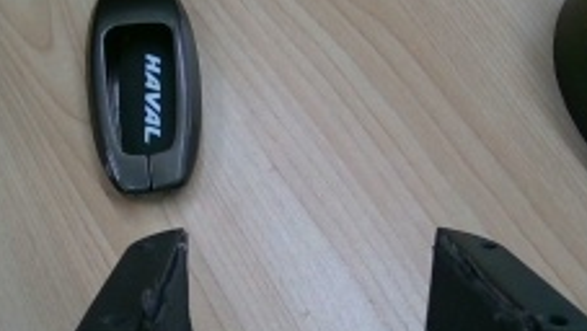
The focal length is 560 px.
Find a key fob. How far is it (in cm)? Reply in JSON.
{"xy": [143, 60], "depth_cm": 21.3}
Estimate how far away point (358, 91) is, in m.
0.225
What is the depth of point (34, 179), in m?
0.208
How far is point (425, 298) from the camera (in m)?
0.197
